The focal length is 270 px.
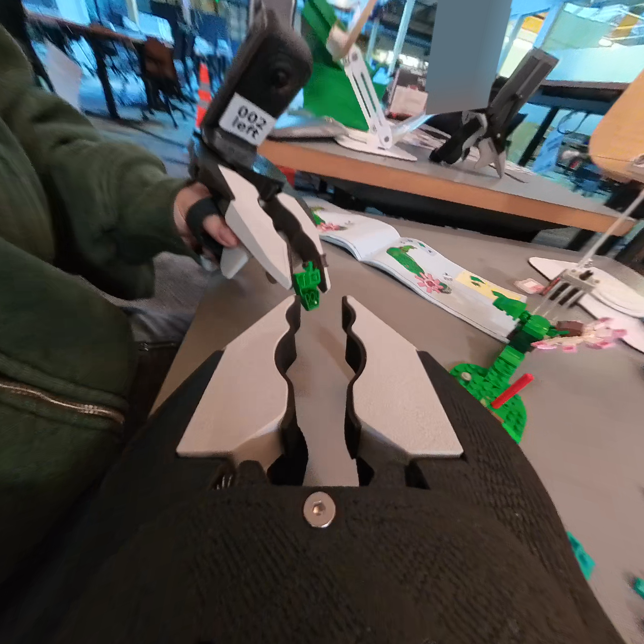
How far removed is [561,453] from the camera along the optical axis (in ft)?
0.66

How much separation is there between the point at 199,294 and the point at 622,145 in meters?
1.29

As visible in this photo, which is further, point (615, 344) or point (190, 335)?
point (615, 344)

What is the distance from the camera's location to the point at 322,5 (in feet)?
1.93

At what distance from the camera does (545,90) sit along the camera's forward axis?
2.02 m

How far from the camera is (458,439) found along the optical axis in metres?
0.07

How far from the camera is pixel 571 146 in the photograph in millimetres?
3387

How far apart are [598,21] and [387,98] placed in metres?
5.52

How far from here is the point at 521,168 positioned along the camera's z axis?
78.4cm

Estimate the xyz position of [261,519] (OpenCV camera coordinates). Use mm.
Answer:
(-11, 36, 49)

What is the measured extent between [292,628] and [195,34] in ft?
18.66

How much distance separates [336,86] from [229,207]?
0.71 meters

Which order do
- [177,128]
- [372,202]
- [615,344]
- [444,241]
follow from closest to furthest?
[615,344], [444,241], [372,202], [177,128]

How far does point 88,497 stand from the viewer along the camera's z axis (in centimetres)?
16.2

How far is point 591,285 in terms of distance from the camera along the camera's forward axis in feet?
0.68

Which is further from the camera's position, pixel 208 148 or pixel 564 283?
pixel 564 283

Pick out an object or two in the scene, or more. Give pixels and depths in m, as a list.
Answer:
- matte grey tabletop (575, 470): 0.191 m
- open paper instruction booklet (411, 268): 0.351 m
- assembly (307, 287): 0.169 m

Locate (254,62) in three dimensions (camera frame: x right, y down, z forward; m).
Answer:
(-0.045, -0.175, 0.182)
